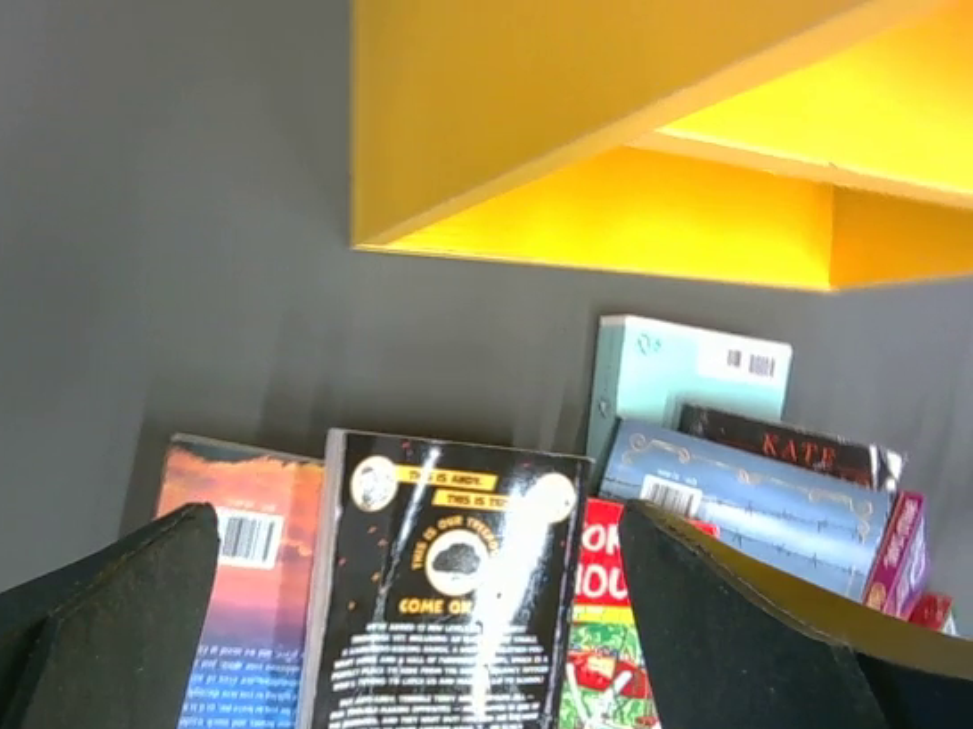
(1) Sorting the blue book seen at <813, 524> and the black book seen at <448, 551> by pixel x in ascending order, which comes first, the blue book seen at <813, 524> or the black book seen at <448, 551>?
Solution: the black book
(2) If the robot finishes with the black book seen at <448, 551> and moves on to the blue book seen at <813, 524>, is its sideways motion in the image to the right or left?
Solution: right
